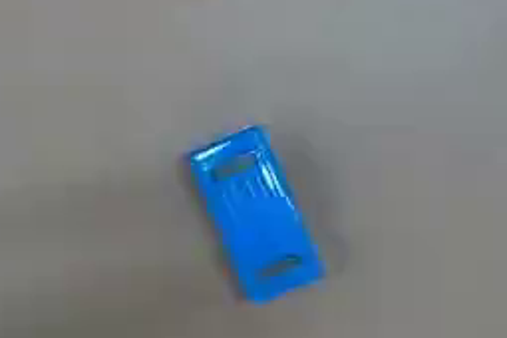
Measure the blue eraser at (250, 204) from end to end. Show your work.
Real size ≈ 10.7 cm
Opposite edges: (223, 139), (288, 291)
Size in the image = sqrt((288 - 223)^2 + (291 - 139)^2) = 165 px
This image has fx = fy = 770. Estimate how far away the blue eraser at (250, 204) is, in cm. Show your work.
Depth = focal length * real size / size in the image = 770 * 10.7 / 165 = 49.9 cm
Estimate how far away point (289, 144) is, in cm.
52.2
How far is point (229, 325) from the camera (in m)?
0.532
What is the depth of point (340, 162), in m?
0.520
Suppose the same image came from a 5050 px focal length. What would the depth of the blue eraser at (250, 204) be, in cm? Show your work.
Depth = focal length * real size / size in the image = 5050 * 10.7 / 165 = 327.5 cm
